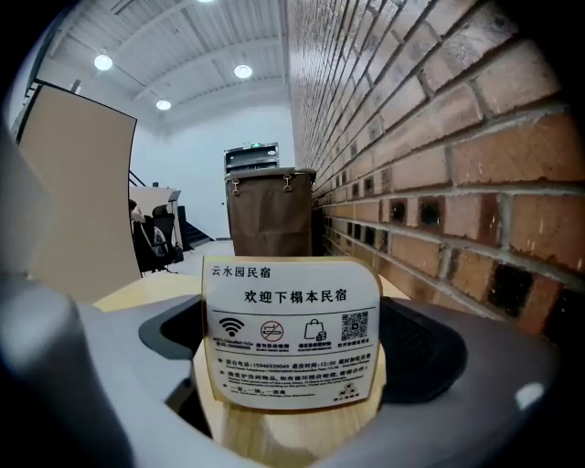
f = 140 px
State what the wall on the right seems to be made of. The wall on the right seems to be made of bricks with mortar between them.
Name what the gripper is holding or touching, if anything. A white sign with Chinese text
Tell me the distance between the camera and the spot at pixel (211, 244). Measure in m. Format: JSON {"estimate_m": 3.83}
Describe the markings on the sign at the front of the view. It has black Chinese text, a row of icons including a Wi-Fi symbol, and a QR code on a white background.
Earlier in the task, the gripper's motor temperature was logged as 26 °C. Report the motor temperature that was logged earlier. 26 °C
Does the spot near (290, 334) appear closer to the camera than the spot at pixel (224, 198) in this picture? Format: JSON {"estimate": true}
